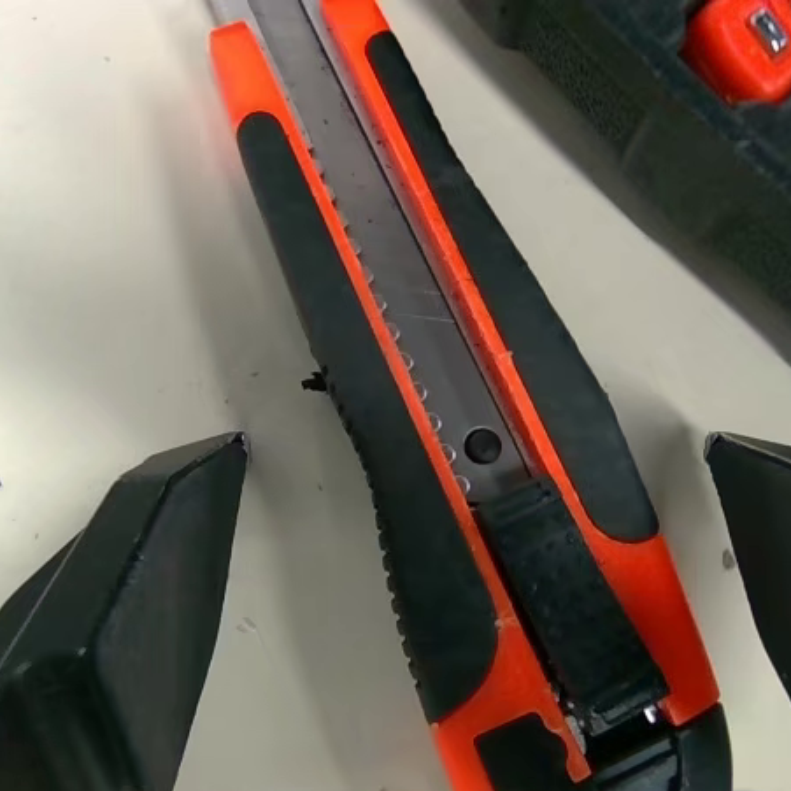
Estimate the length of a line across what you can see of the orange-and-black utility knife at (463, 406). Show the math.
Real span ≈ 3.1 cm
Opposite edges: (354, 443), (587, 365)
Span in pixels = √((587 - 354)² + (443 - 365)²) = 246 px
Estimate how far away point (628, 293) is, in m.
0.108
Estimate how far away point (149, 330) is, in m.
0.102
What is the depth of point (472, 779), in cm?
7.6
